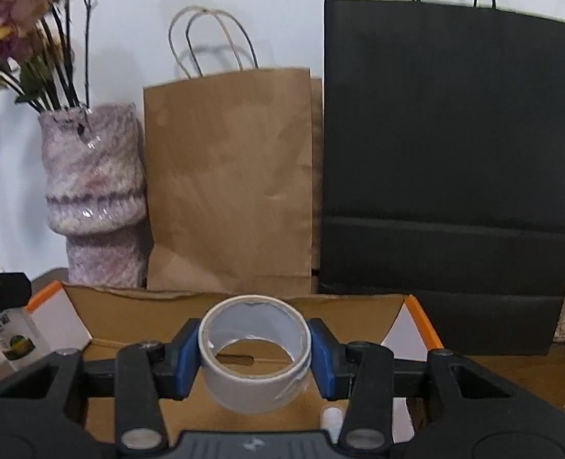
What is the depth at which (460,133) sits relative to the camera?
0.951 feet

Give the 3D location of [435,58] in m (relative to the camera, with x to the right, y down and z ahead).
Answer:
(0.131, -0.144, 0.280)

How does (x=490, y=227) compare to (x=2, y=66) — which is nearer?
(x=490, y=227)

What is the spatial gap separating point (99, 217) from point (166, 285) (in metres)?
0.114

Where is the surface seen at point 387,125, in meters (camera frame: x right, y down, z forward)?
(0.089, -0.087, 0.304)

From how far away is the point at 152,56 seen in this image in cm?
43.8

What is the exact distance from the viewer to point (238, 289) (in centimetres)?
40.6

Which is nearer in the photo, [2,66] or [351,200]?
[351,200]

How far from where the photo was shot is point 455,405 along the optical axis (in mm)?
64

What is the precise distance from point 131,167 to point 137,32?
0.193m

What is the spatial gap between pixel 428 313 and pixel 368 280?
66 millimetres

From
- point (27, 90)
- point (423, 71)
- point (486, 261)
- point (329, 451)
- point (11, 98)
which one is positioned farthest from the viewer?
point (11, 98)

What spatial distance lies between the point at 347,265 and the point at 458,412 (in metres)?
0.280

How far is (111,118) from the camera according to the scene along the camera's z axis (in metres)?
0.379

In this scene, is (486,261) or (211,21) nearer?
(486,261)

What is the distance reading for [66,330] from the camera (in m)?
0.310

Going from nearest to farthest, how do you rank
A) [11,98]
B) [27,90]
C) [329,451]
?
[329,451]
[27,90]
[11,98]

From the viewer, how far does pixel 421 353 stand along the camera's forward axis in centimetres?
24.5

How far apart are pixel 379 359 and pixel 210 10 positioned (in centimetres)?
45.1

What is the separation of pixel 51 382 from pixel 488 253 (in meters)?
0.335

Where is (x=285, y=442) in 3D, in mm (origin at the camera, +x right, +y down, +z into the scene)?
(1, 35, 55)

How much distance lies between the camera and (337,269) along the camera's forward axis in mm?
343

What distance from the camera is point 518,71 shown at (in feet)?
0.855
